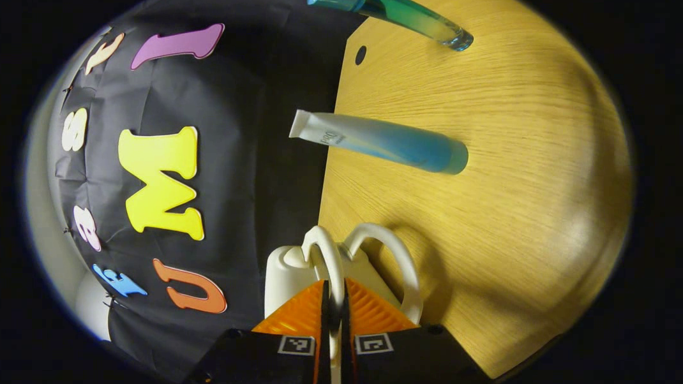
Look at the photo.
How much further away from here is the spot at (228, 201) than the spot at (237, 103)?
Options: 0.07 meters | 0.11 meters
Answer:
0.07 meters
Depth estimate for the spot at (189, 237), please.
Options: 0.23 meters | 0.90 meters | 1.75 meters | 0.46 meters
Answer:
0.46 meters
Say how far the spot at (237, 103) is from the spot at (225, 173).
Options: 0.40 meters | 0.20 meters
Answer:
0.20 meters
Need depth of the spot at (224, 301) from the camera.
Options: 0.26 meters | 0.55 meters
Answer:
0.55 meters
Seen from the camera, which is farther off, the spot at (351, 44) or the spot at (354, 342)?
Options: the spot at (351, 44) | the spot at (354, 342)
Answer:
the spot at (351, 44)
